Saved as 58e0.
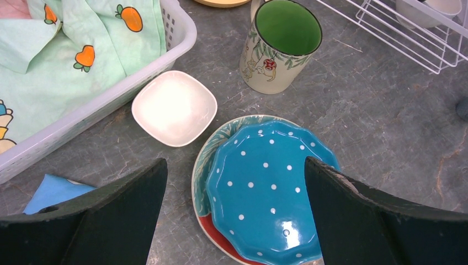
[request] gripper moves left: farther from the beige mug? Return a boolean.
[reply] True
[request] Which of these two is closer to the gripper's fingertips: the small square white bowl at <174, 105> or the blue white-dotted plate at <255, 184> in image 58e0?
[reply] The blue white-dotted plate
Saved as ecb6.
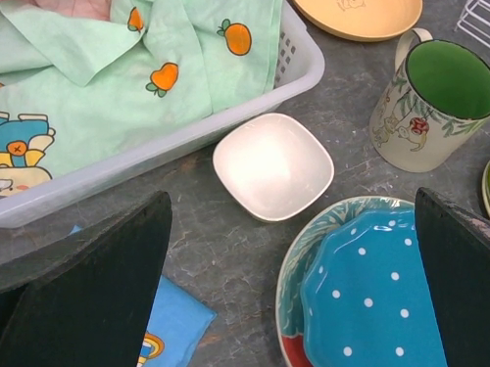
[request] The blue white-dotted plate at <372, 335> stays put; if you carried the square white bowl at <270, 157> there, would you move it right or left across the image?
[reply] Right
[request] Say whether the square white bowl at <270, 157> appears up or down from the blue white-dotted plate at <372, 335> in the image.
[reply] Up
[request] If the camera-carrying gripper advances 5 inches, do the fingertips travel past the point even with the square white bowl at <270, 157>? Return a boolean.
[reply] False
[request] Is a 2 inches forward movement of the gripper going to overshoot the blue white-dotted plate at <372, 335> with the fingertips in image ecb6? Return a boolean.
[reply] True
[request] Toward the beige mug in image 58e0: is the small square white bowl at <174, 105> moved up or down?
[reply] Up
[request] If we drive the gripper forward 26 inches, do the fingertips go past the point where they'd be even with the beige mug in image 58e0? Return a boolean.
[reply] True
